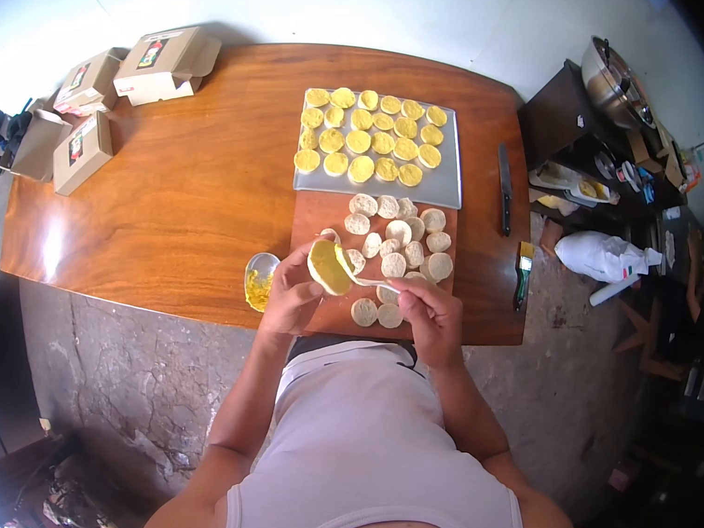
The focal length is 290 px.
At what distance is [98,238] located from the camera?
0.630m

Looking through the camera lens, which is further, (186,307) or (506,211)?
(506,211)

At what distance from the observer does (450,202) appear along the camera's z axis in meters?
0.736

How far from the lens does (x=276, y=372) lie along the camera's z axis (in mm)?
384

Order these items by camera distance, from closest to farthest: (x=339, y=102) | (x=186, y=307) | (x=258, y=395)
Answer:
(x=258, y=395)
(x=186, y=307)
(x=339, y=102)

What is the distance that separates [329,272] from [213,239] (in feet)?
1.616

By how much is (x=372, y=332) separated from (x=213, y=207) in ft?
1.712

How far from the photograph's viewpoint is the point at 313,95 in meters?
0.712

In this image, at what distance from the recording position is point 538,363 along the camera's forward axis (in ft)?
4.979

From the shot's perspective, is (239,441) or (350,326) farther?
(350,326)

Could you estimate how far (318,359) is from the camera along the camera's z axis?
516 mm

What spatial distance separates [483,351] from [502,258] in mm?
961

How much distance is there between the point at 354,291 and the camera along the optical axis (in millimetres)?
695

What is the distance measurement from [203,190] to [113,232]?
33.2cm

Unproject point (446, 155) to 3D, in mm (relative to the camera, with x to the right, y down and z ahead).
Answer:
(280, -311, 757)

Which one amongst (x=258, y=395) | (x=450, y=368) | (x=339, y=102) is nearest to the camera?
(x=450, y=368)

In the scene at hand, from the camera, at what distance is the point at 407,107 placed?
0.735 m

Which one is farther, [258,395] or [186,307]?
[186,307]

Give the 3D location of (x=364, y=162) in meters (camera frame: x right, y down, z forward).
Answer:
(0.037, -0.259, 0.705)

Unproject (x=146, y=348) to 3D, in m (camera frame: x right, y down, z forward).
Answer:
(-1.232, 0.517, 1.359)

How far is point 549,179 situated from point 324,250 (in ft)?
4.019

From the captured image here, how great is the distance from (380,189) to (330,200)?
137mm

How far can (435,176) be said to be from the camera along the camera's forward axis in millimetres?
754
